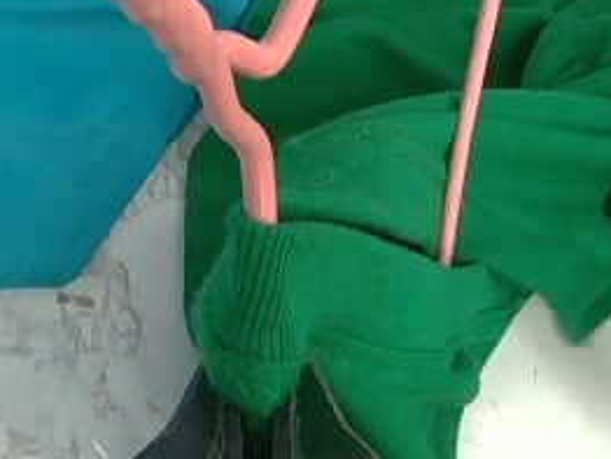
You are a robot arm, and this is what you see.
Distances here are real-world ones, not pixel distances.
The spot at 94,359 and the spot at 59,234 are 0.048 meters apart.
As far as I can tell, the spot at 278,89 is 0.333 meters from the camera.
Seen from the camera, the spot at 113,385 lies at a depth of 0.330 meters.
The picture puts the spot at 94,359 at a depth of 0.330 meters.
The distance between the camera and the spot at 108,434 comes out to 0.328 meters.
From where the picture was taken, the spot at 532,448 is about 0.357 meters away.
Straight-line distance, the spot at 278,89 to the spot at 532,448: 0.170 meters.
